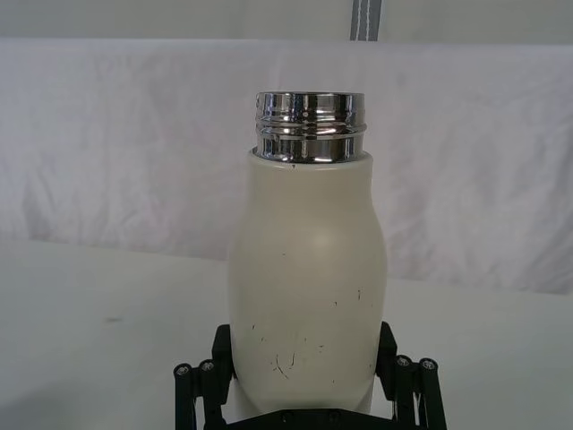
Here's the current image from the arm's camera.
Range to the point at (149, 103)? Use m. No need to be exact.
0.53

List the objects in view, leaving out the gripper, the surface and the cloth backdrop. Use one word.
Bottle

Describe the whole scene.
A cream-coloured bottle with a shiny, threaded metal neck and no cap stands upright between the black fingers of a gripper. Its painted surface has several small dark scratches and chips. Behind it are a pale surface and a wrinkled white cloth.

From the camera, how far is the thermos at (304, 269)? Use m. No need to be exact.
0.12

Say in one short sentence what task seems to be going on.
The gripper seems to be grasping an open bottle.

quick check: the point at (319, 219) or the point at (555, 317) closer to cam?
point at (319, 219)

